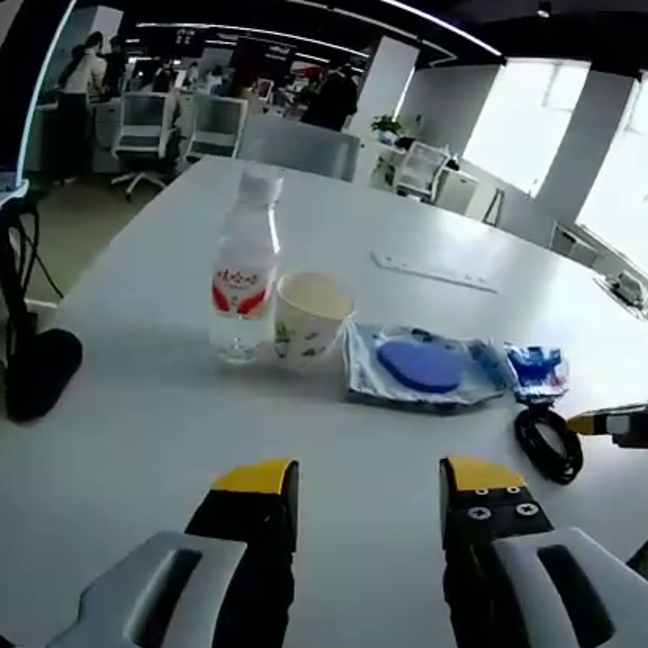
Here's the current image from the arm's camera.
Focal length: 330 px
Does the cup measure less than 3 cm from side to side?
no
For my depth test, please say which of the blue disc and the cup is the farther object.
blue disc
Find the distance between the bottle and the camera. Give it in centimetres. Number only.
23.7
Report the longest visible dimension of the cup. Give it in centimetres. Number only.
8.9
